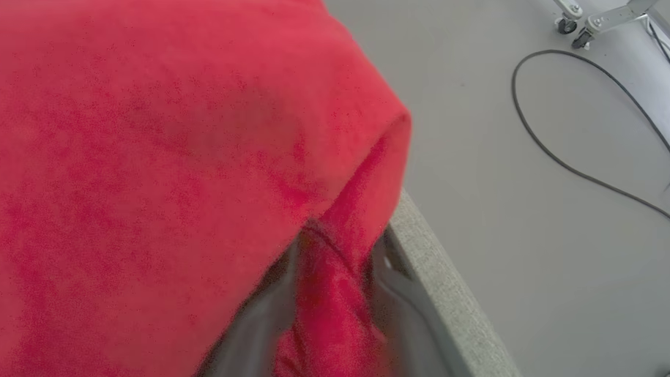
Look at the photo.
**Question:** How much farther than point (500, 271) is point (621, 64) from the camera? I need it in meters. Number only.
**Answer:** 0.268

**Question:** How much farther than point (662, 318) is point (626, 143) from the camera? I need it in meters. Number only.
**Answer:** 0.126

**Question:** How long would a straight line from point (662, 318) to point (464, 163) be? I need it in meters. Number only.
**Answer:** 0.407

**Question:** Say whether point (420, 160) sits closer to the lens than point (414, 34) does. Answer yes or no.
**Answer:** yes

**Question:** Looking at this photo, what's the depth of point (464, 163)? I need it in meters. Number only.
**Answer:** 0.620

**Question:** Please give distance of point (626, 143) from point (414, 34). I need it in meters. Number only.
**Answer:** 0.483

**Question:** What is the Euclidean distance between point (420, 160) and point (500, 271)? I need it in meters. Number only.
**Answer:** 0.207

